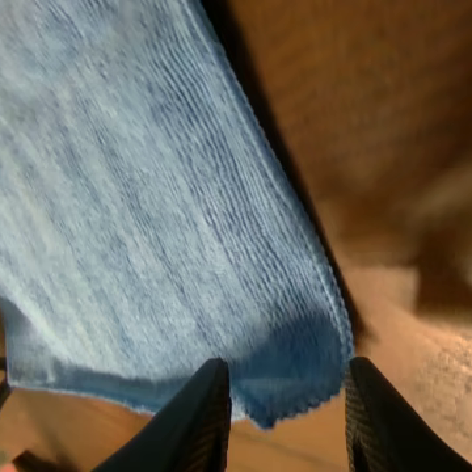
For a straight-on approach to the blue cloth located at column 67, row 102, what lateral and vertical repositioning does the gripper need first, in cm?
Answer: left 7.7 cm, then up 5.1 cm
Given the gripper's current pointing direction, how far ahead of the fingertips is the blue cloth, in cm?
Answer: 8.4 cm
